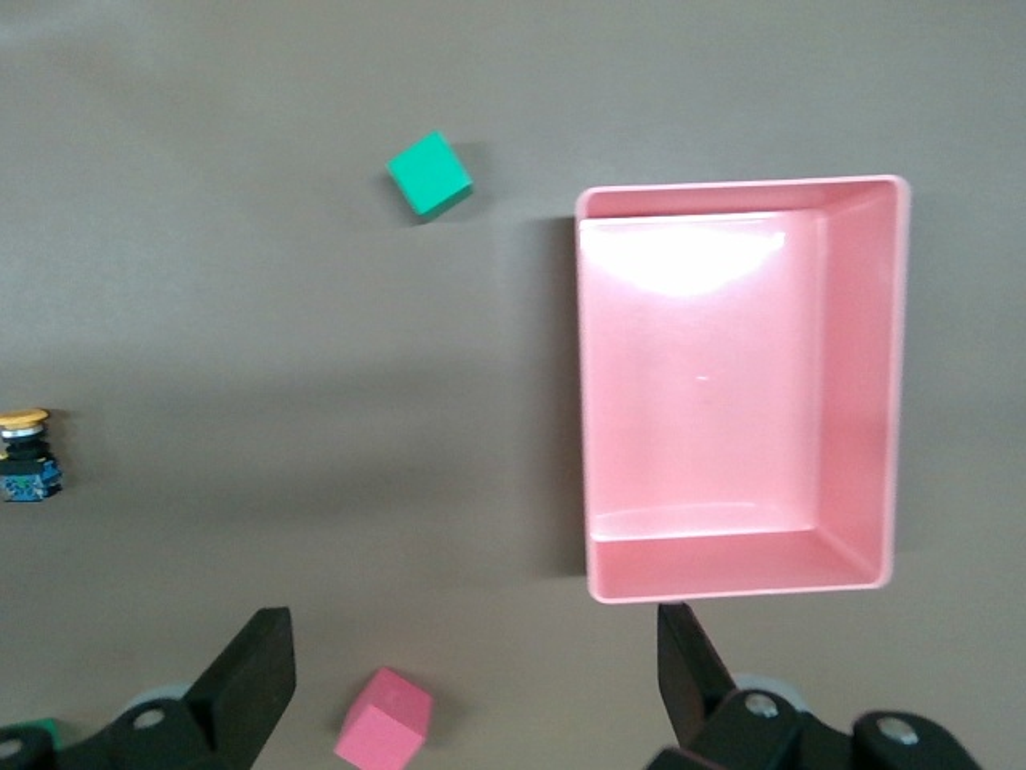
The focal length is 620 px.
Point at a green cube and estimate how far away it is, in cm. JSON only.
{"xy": [428, 172], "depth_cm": 48.9}
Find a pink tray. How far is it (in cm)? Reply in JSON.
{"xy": [743, 303], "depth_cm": 55.6}
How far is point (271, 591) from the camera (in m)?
0.594
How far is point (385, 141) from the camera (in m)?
0.532
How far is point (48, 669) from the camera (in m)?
0.604
